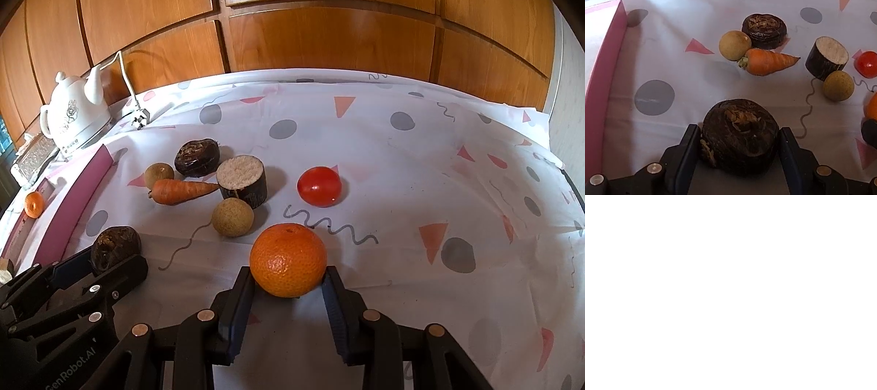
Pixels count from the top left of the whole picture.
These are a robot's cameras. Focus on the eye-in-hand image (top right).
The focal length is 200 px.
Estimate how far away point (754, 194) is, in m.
0.10
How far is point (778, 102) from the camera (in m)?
0.14
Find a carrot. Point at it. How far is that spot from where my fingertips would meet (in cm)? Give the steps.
Where the fingertips would meet: at (738, 130), depth ≈ 13.1 cm
Carrot: at (768, 61), depth ≈ 15.6 cm
Ahead = object depth − fingertip depth = 15.6 − 13.1 = 2.5 cm
Right of the fingertips ≈ 2.4 cm
Down from the fingertips ≈ -4.8 cm
Total distance = √(ahead² + right² + down²) = √(2.5² + 2.4² + (-4.8)²) = 5.9 cm
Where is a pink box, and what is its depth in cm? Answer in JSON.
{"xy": [600, 79], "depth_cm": 11.2}
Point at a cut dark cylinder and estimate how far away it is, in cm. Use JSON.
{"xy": [827, 58], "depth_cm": 15.4}
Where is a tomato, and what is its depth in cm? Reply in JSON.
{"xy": [868, 64], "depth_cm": 17.1}
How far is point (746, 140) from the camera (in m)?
0.10
